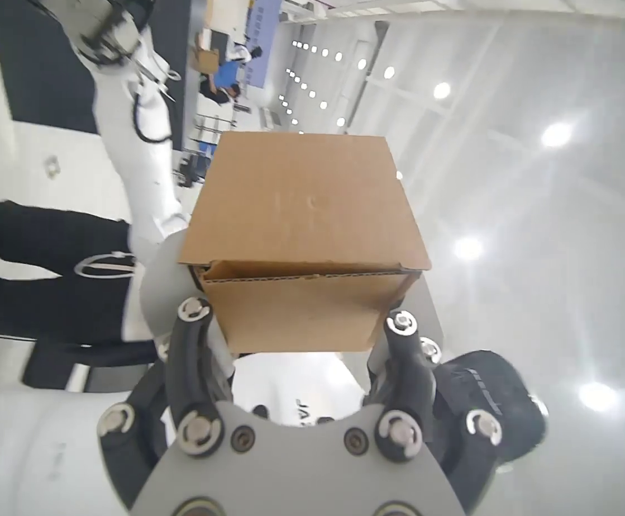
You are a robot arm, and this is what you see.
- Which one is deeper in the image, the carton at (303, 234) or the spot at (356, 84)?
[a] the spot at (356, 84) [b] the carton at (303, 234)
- [a]
